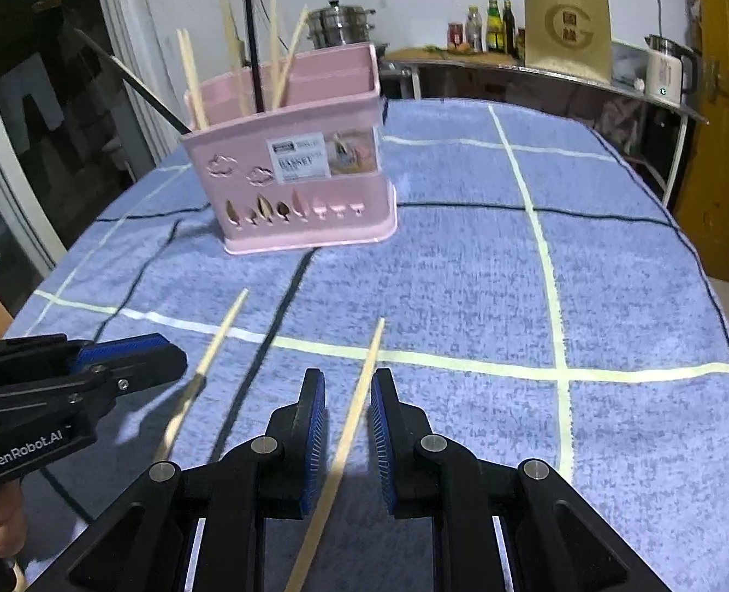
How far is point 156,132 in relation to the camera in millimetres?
989

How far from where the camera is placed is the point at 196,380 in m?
0.18

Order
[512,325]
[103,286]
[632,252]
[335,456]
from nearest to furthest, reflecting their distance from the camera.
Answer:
[335,456]
[512,325]
[632,252]
[103,286]

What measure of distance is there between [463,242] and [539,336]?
91 mm

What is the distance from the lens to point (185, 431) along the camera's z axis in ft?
0.52

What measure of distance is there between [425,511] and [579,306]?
0.17m

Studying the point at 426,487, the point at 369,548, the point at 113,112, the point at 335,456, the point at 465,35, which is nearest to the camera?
the point at 426,487

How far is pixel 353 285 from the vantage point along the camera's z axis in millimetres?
219

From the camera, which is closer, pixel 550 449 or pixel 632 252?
pixel 550 449

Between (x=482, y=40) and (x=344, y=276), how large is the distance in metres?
1.44

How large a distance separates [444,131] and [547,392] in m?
0.37

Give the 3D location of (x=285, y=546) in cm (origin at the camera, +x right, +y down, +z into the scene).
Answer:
(-3.2, 10.9, 11.3)

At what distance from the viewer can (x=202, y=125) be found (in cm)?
21.8

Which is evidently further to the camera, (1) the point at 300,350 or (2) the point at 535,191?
(2) the point at 535,191

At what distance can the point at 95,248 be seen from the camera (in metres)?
0.33

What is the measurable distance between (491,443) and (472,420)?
1.5 cm

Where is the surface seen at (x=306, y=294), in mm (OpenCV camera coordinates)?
(-38, -1, 220)

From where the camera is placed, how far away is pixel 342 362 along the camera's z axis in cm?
17.8

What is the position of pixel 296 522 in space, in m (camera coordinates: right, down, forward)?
(-0.028, 0.100, 0.121)

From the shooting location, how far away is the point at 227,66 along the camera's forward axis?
3.413 feet

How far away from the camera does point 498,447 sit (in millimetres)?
134

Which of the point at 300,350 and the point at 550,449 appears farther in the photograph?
the point at 300,350

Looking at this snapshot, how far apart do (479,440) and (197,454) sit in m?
0.14
